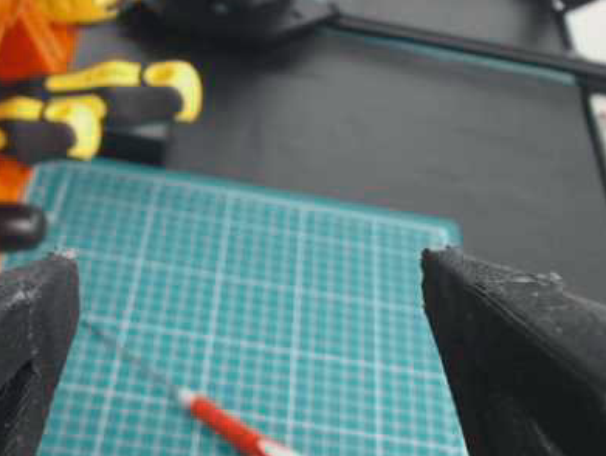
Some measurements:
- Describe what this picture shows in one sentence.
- A gripper's two dark fingers frame a green grid-lined cutting mat with a red-handled screwdriver lying on it, while yellow-and-black tool handles and an orange object sit at the upper left.
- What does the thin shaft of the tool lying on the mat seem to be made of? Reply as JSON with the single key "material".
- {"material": "metal"}
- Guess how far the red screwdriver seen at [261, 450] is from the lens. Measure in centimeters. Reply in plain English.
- Around 51.6 cm.
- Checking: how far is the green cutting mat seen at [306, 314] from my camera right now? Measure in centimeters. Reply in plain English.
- Roughly 61.2 cm from the viewpoint.
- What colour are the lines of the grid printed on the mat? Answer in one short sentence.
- The grid lines are white.
